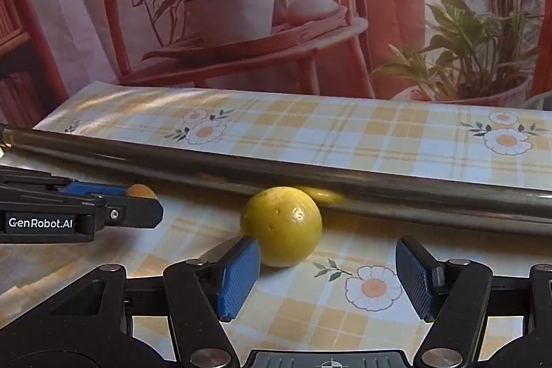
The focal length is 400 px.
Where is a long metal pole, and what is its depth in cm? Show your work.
Location: (364, 192)
Endpoints: (368, 216), (373, 172)
Span in the image = sqrt((373 - 368)**2 + (216 - 172)**2) = 44 px
Real span ~ 2.6 cm
Depth = focal length * real span / span in the image = 400 * 2.6 / 44 = 23.6 cm
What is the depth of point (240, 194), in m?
0.268
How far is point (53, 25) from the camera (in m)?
0.493
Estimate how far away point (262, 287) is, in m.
0.215
